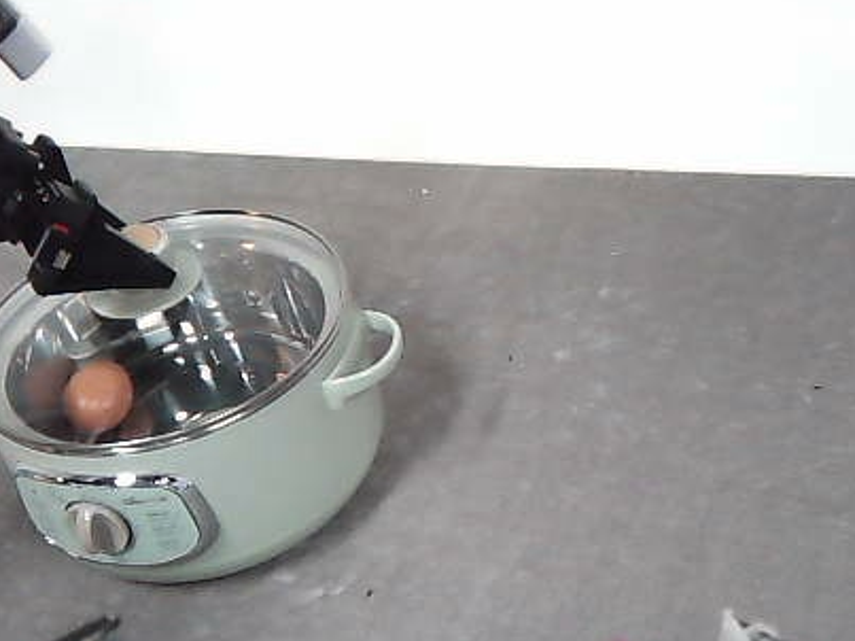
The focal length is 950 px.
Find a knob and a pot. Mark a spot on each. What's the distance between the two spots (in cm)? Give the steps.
Knob: pixel (100, 529), depth ~ 54.6 cm
Pot: pixel (262, 419), depth ~ 53.4 cm
Difference across the image ~ 11.3 cm
Depth difference = 54.6 - 53.4 = 1.2 cm
Total distance = sqrt(difference across the image**2 + depth difference**2) = sqrt(11.3**2 + 1.2**2) = 11.4 cm
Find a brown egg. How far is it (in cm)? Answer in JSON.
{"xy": [96, 397], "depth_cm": 63.6}
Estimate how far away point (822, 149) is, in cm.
83.3
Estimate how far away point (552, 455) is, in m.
0.66
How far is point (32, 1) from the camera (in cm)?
96.4
